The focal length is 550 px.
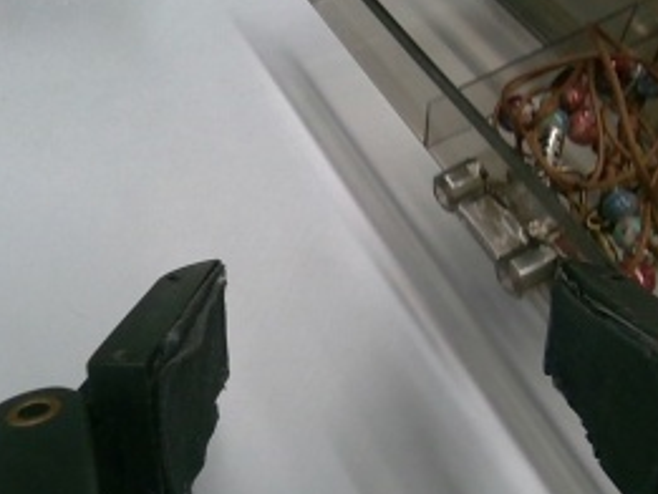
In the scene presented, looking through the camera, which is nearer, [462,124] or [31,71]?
[462,124]

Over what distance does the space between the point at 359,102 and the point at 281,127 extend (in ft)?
0.10

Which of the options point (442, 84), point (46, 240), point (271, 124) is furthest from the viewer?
point (271, 124)

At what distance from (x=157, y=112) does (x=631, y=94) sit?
0.15 m

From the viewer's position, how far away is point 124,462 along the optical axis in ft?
0.23

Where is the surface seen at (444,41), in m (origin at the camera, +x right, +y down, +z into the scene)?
(0.045, -0.080, 0.216)

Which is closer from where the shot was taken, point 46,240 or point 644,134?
point 644,134

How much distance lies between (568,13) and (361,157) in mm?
95

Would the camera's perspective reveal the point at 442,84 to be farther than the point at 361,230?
No

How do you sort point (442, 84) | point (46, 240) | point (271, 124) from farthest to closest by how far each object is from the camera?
point (271, 124)
point (46, 240)
point (442, 84)

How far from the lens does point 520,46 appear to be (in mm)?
215

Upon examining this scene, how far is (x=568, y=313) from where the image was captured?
8.8 cm

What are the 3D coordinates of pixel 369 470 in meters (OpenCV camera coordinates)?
(0.010, 0.055, 0.132)

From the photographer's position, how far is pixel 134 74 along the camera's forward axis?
0.675 ft

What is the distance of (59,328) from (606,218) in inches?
5.69

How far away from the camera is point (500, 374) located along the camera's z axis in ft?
0.47

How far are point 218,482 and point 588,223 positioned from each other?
0.353 feet

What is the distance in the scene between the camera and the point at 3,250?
165 millimetres

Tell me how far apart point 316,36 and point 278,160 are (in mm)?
65

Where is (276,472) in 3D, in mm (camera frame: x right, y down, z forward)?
(-13, 55, 131)

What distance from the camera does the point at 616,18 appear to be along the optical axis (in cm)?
17.6

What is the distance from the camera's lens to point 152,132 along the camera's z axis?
19.0 centimetres

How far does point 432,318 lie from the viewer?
0.503 feet
